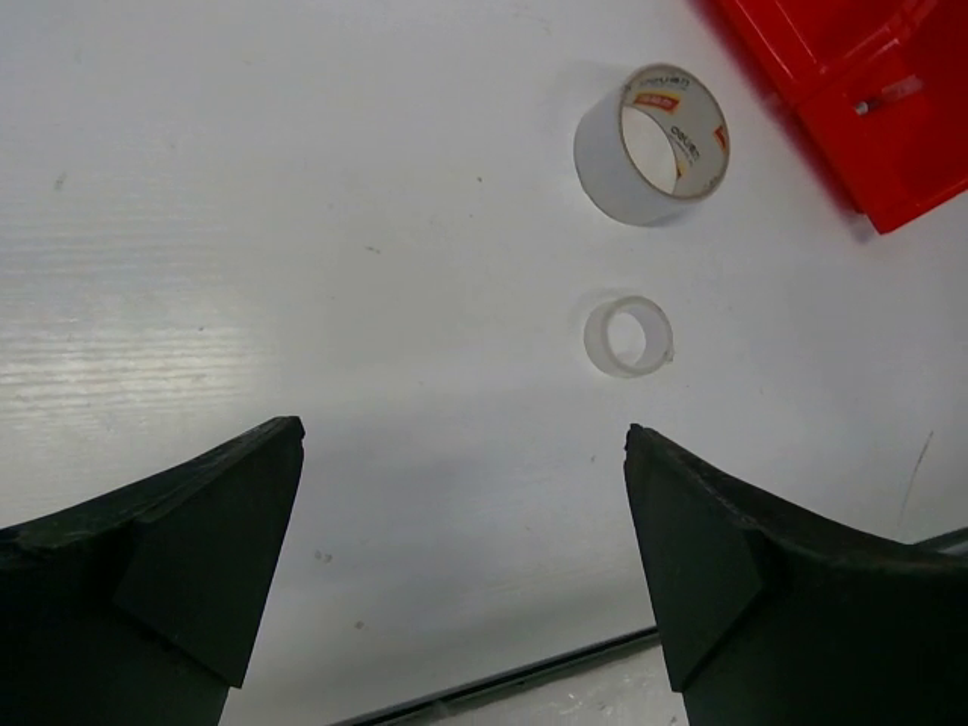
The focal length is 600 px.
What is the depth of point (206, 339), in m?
0.28
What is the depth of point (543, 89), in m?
0.36
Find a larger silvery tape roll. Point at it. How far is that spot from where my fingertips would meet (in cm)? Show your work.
Where the fingertips would meet: pixel (459, 435), depth ≈ 14.9 cm
Larger silvery tape roll: pixel (660, 97), depth ≈ 37.4 cm
Forward = object depth - fingertip depth = 37.4 - 14.9 = 22.5 cm
Right of the fingertips ≈ 11.8 cm
Down from the fingertips ≈ -18.8 cm
Distance = √(forward² + right² + down²) = √(22.5² + 11.8² + (-18.8)²) = 31.6 cm
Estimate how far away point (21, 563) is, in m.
0.06
